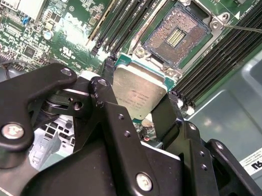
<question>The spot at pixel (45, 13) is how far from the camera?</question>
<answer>About 21 centimeters</answer>
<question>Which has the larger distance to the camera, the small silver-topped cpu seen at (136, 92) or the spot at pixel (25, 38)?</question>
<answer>The spot at pixel (25, 38)</answer>
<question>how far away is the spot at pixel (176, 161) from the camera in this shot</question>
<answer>About 9 centimeters</answer>
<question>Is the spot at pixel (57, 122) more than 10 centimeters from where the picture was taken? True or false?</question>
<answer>True</answer>
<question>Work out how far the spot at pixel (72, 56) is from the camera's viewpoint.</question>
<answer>About 24 centimeters</answer>
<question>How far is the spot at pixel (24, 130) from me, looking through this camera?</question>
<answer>About 6 centimeters</answer>
